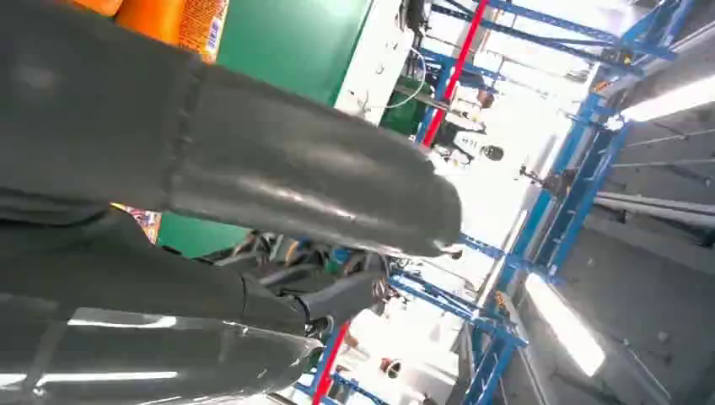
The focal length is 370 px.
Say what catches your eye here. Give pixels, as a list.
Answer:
- orange bottle label (181, 20)

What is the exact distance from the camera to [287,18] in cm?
55.8

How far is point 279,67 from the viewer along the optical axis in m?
0.589

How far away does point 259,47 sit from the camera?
52.6cm
